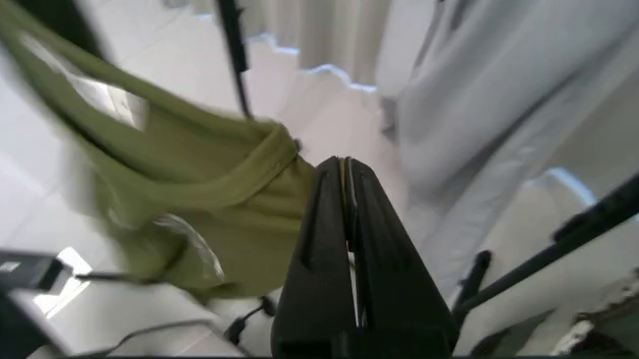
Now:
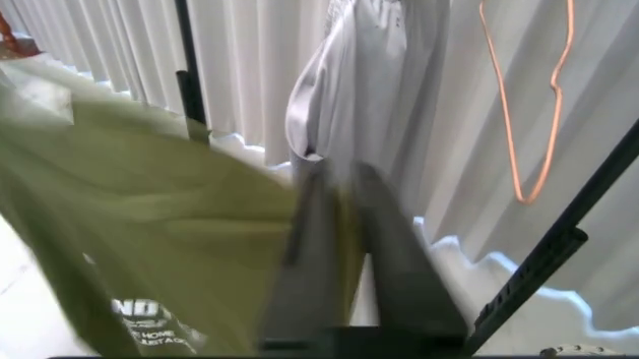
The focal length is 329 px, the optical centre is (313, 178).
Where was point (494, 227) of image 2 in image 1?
[567, 136]
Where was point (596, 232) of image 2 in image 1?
out of view
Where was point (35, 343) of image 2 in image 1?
[87, 240]
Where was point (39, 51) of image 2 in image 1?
out of view
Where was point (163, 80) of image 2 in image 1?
out of view
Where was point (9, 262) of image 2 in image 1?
[53, 166]
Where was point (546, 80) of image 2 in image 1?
out of view
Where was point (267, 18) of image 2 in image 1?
out of view
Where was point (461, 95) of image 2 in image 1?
out of view
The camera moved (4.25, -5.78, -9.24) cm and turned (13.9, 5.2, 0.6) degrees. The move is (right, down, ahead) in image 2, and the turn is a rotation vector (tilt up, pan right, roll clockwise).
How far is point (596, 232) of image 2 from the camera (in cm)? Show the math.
Same point in image 1: out of view, so can't triangulate
Estimated depth ≈ 95.8 cm
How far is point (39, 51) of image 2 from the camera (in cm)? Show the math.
Same point in image 1: out of view, so can't triangulate
Estimated depth ≈ 229.1 cm
